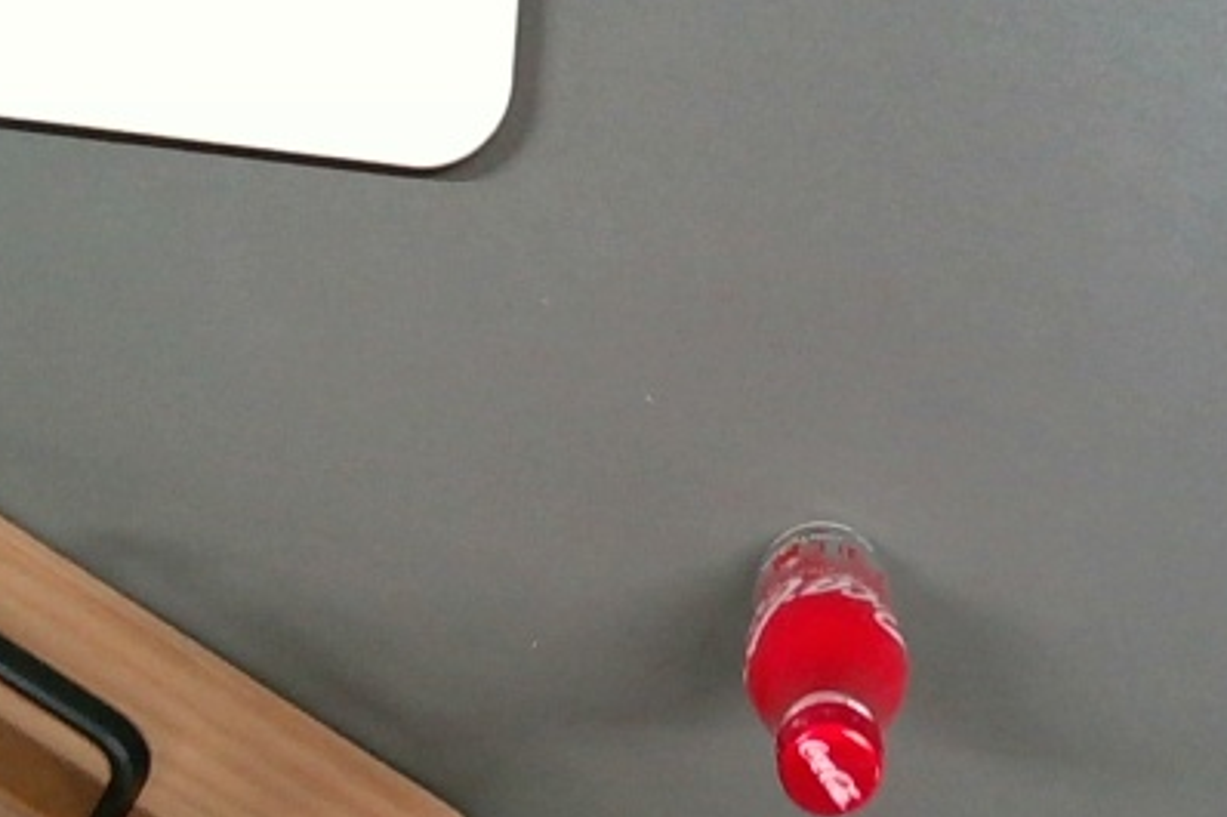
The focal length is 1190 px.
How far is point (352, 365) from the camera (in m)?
0.47
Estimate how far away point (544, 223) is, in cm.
45.5
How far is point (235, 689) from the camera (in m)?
0.47
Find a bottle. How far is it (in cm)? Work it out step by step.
Position in the image: (821, 652)
Edge pixels: (747, 691), (904, 646)
Size in the image = √((904 - 747)² + (691 - 646)²) = 163 px
Actual size ≈ 5.1 cm
Depth = focal length · actual size / size in the image = 1190 · 5.1 / 163 = 37.2 cm
